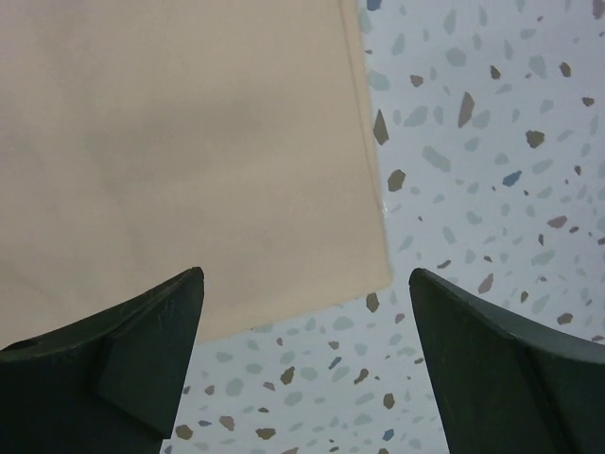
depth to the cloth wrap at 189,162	27.4 centimetres
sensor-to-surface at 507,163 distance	32.6 centimetres
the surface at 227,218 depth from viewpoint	29.2 centimetres
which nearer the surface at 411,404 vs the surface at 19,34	the surface at 19,34
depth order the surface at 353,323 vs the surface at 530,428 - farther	the surface at 353,323
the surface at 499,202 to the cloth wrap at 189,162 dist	27.0 centimetres
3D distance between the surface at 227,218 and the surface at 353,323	14.9 centimetres
